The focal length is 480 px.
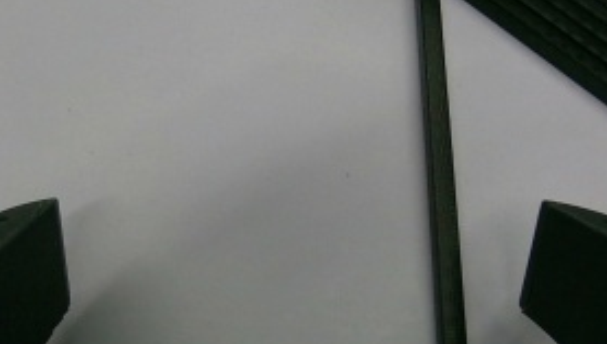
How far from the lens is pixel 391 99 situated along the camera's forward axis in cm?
12.9

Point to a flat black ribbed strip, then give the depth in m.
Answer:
(588, 25), 0.142 m

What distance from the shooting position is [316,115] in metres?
0.125

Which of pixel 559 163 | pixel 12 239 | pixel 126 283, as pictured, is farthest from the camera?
pixel 559 163

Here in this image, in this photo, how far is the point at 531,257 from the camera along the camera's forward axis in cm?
9.0

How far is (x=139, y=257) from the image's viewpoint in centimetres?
10.3

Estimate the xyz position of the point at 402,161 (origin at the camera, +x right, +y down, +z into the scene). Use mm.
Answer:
(24, -3, 121)

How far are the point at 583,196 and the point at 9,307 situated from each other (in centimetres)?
12.3

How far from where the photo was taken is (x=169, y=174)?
114 mm

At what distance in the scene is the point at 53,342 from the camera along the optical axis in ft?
0.306

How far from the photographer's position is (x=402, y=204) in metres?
0.115

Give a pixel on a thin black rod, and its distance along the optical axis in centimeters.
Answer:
[441, 193], 11.6 centimeters

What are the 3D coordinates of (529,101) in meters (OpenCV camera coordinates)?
(0.059, -0.018, 0.132)

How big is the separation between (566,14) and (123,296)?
14.0 cm

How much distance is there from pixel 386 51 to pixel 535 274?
0.073 metres

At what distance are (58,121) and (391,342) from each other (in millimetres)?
97

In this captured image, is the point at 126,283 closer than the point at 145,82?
Yes

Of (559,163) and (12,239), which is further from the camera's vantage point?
(559,163)

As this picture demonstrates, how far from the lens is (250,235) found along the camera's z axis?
0.108m
